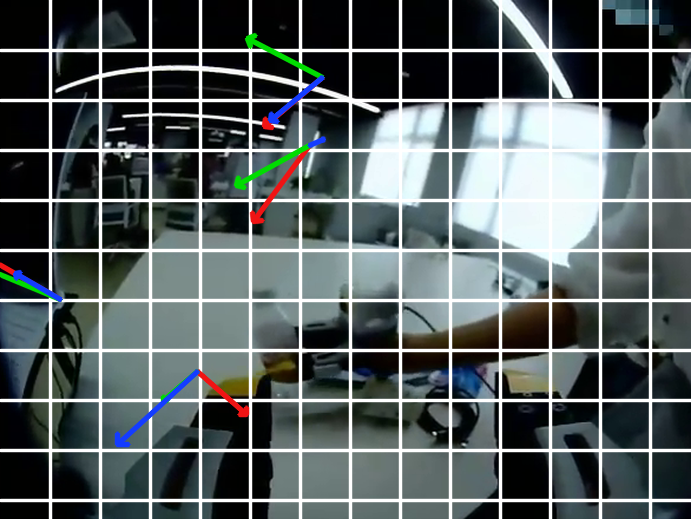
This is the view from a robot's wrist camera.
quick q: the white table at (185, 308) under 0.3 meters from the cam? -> No.
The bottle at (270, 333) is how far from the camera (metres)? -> 0.280
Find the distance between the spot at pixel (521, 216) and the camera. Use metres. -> 2.147
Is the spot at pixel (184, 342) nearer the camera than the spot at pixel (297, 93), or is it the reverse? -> spot at pixel (184, 342)
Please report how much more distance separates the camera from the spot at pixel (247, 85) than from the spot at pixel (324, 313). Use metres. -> 3.479
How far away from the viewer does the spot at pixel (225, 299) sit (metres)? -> 0.551
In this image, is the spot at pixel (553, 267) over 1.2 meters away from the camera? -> Yes.
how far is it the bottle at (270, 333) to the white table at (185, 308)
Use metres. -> 0.328
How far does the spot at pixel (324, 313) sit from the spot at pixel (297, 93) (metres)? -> 5.647
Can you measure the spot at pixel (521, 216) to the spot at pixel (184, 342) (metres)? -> 2.857
